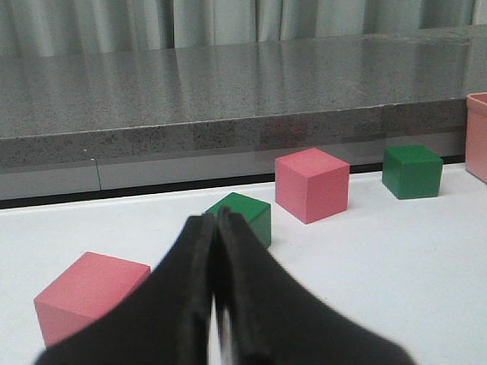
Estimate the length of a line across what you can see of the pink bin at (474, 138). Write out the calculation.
Physical size ~ 10.6 cm
Edge pixels: (476, 93), (476, 175)
Size in pixels = 175 - 93 = 82 px
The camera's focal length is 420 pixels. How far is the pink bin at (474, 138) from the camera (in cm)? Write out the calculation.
Depth = focal length * physical size / size in pixels = 420 * 10.6 / 82 = 54.3 cm
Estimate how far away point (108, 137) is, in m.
0.52
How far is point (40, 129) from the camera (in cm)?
53.9
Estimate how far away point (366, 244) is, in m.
0.43
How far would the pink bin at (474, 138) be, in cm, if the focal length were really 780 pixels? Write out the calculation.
Depth = focal length * physical size / size in pixels = 780 * 10.6 / 82 = 100.8 cm
